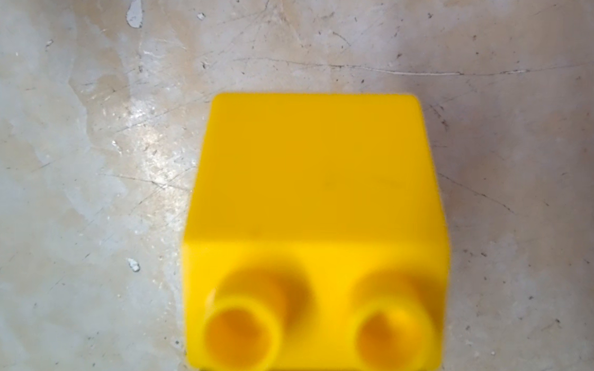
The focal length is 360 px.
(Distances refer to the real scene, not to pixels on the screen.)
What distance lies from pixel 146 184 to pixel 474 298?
188 millimetres

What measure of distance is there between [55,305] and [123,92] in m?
0.121

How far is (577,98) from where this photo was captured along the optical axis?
0.572 feet

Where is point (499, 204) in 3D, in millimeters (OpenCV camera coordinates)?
(108, 8, 189)

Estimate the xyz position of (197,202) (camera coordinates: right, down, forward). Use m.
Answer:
(-0.018, 0.003, 0.066)

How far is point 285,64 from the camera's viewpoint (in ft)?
0.579

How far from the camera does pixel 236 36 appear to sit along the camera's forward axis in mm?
175

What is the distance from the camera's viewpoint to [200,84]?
18.1cm

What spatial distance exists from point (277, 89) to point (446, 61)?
86 millimetres

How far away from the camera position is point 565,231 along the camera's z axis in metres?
0.191

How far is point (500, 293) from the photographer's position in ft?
0.659

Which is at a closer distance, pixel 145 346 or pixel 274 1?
pixel 274 1

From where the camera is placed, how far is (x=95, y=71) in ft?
0.596

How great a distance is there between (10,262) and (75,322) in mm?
47

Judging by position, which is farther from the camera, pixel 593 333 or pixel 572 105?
pixel 593 333

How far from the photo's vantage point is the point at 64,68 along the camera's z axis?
7.17 inches

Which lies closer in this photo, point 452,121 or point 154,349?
point 452,121

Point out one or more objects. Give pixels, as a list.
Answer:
- yellow prong [318, 219]
